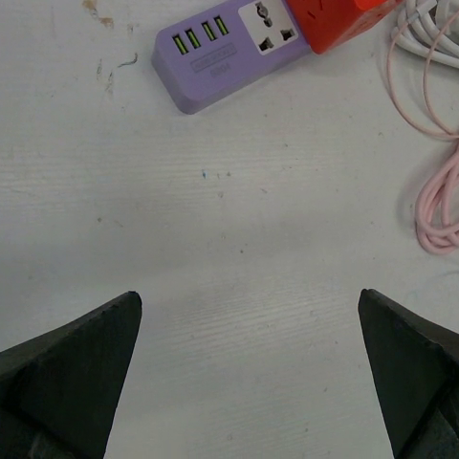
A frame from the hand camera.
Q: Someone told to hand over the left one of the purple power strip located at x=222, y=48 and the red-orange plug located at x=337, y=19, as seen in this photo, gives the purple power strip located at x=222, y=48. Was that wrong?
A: no
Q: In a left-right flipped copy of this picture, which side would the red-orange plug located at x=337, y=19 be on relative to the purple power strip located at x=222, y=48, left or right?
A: left
